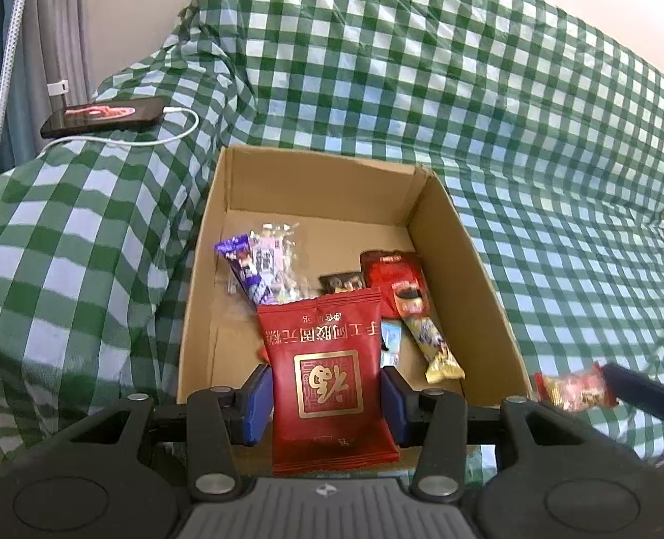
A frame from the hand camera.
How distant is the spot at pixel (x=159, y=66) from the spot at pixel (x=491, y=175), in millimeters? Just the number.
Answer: 675
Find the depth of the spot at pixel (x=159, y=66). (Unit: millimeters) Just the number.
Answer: 513
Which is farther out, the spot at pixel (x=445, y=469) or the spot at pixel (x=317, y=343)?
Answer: spot at pixel (x=317, y=343)
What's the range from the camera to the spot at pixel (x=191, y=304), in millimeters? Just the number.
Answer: 269
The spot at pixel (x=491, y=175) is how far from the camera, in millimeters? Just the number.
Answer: 737
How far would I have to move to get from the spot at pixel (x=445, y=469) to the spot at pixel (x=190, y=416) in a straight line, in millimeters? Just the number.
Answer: 60
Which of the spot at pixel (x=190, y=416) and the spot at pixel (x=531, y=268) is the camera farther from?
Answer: spot at pixel (x=531, y=268)
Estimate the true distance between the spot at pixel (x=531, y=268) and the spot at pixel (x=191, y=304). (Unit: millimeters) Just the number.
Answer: 553
